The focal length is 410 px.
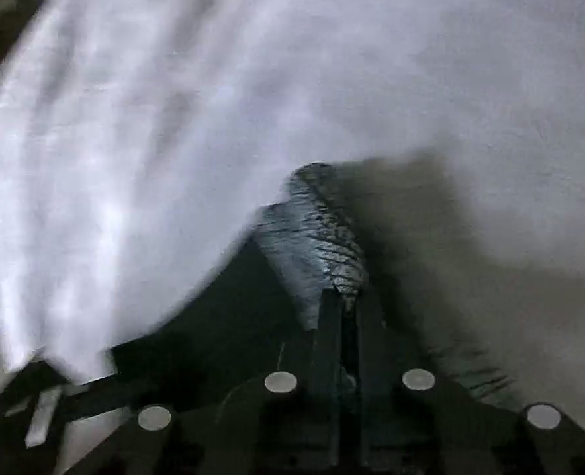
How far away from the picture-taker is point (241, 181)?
182mm

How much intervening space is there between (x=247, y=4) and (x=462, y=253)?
16.2 cm

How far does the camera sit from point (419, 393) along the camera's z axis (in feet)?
0.256

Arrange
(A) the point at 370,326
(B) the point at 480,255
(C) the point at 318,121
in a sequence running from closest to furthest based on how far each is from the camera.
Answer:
(A) the point at 370,326 < (B) the point at 480,255 < (C) the point at 318,121

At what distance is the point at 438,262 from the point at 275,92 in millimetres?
103

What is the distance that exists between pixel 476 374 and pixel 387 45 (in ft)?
0.431

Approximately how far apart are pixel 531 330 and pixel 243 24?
0.627ft

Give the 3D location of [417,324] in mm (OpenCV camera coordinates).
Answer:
(44, 32, 137)

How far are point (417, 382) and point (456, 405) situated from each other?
11 mm

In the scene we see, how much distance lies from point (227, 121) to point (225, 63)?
32mm

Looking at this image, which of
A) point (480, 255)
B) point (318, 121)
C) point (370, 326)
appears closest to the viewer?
point (370, 326)

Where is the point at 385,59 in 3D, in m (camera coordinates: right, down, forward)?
(0.036, -0.071, 0.148)

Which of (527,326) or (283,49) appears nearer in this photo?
(527,326)

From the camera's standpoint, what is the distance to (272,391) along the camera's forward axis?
0.083 meters

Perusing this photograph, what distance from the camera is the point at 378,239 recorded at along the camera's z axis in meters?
0.147

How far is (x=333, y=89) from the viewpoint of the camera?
16.0 cm

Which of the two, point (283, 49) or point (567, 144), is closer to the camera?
point (567, 144)

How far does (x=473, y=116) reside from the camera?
0.130 metres

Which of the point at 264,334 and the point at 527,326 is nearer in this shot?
the point at 527,326

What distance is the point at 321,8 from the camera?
0.165 m

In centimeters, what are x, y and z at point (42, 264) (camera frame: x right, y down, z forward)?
(-19.9, 2.6, 27.7)

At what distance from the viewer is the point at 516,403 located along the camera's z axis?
0.384 ft

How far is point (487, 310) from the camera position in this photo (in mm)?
129
